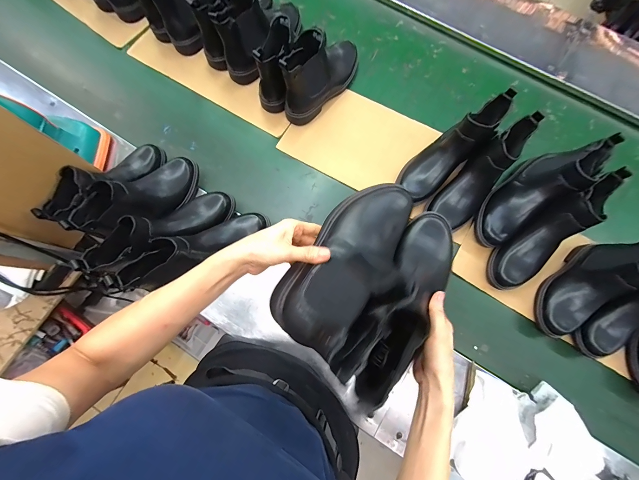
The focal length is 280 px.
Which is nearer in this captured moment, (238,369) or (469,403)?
(238,369)

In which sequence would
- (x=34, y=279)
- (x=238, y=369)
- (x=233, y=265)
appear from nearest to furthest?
(x=233, y=265) < (x=238, y=369) < (x=34, y=279)

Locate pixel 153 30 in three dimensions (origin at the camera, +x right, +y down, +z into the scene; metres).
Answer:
(-0.480, -0.605, 0.806)

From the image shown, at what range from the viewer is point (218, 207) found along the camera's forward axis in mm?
611

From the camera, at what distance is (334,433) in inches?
15.03

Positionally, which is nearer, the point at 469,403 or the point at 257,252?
the point at 257,252

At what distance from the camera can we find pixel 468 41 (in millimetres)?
809

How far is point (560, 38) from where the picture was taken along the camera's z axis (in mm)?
789

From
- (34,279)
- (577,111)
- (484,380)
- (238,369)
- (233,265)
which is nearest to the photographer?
(233,265)

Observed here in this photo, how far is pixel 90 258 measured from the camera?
0.478 metres

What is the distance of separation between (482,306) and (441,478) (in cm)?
47.9

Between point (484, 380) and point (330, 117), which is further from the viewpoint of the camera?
point (330, 117)

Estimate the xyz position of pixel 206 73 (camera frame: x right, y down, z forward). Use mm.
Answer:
(-317, -466, 780)

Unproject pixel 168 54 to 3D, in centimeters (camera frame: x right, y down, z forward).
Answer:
(-43.2, -53.0, 79.5)

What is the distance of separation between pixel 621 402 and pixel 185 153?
1170 mm

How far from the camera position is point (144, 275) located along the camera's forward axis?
474 mm

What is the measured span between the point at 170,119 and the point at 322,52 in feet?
1.449

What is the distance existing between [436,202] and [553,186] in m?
0.228

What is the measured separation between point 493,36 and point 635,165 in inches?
20.35

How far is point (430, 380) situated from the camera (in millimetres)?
356

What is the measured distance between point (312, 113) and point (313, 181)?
190mm

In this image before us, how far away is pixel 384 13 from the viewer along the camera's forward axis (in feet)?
2.717

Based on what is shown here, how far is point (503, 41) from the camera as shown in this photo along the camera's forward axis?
0.804 meters
